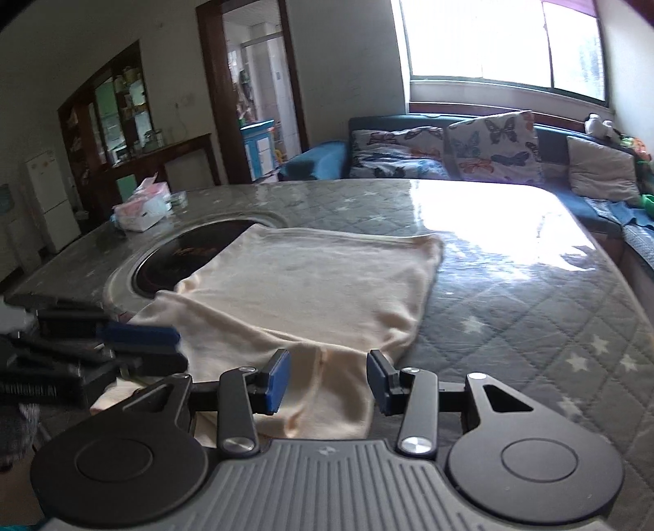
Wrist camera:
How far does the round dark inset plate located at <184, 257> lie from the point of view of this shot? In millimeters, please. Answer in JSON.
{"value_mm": 442}

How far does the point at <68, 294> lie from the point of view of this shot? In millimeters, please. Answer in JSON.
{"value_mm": 396}

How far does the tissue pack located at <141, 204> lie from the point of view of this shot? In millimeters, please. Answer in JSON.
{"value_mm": 567}

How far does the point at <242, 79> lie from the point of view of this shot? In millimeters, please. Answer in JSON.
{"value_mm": 3260}

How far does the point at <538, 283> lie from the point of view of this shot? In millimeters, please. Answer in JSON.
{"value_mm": 269}

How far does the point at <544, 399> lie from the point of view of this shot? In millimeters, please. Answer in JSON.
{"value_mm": 164}

